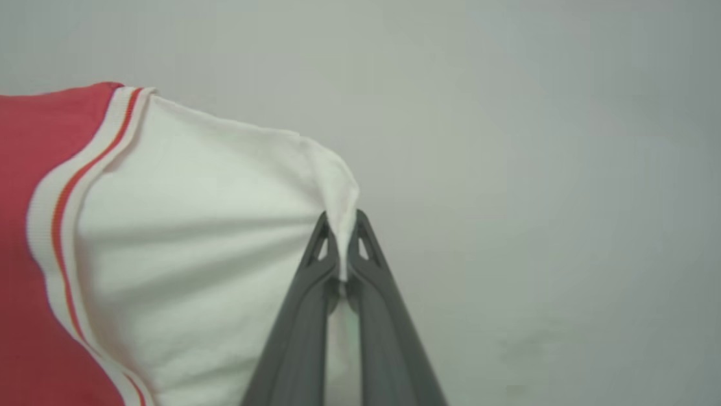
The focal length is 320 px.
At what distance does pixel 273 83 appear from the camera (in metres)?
0.312

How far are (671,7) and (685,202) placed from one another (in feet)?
0.769

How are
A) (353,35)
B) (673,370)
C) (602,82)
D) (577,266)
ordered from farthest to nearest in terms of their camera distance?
1. (673,370)
2. (577,266)
3. (602,82)
4. (353,35)

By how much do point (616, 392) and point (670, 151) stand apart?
1.365 ft

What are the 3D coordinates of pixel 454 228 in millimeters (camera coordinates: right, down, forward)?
(113, 31, 392)

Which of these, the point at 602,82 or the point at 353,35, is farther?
the point at 602,82

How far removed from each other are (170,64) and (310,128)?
15.0cm

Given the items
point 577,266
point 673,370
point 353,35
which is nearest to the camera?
point 353,35

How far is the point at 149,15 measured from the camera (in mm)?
278

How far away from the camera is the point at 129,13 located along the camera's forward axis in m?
0.275

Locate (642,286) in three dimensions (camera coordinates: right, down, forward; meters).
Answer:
(0.394, 0.117, 0.453)

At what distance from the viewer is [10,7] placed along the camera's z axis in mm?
260

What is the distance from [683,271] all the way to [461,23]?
18.39 inches

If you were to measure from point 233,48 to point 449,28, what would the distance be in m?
0.211

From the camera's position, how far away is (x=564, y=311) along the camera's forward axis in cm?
45.7

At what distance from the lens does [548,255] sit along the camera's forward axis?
1.376ft

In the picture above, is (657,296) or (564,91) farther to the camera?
(657,296)

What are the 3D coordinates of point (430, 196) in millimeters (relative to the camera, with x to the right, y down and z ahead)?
(81, -8, 374)

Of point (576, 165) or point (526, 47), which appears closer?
point (526, 47)

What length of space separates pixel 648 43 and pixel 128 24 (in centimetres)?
54.2

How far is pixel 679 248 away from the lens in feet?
1.426

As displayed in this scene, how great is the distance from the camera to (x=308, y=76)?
1.026ft

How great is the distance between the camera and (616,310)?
465 mm
